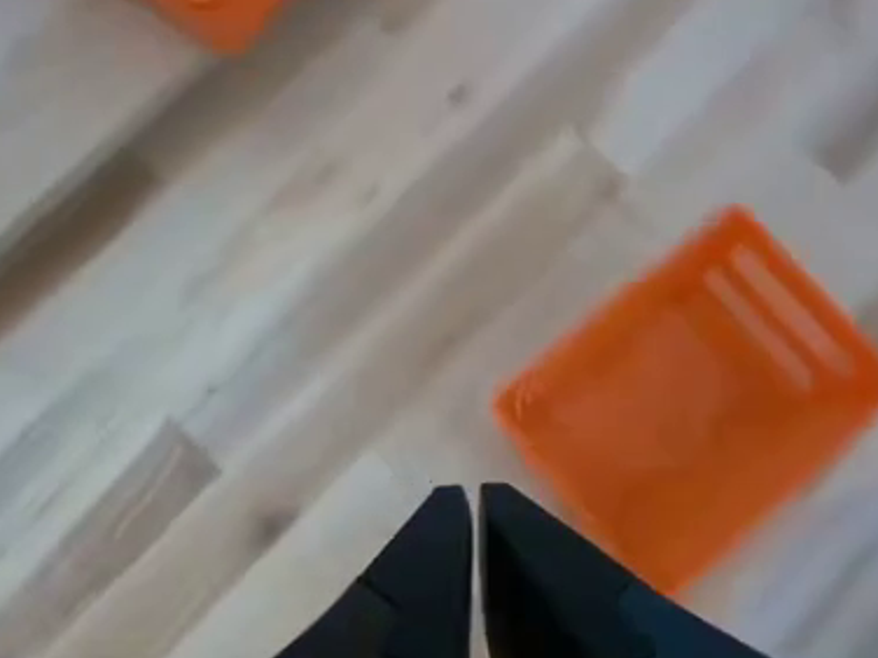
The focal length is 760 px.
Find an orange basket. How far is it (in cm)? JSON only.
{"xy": [683, 414], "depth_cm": 38.9}
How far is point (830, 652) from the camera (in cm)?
36.8
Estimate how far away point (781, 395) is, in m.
0.390
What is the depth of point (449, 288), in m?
0.401
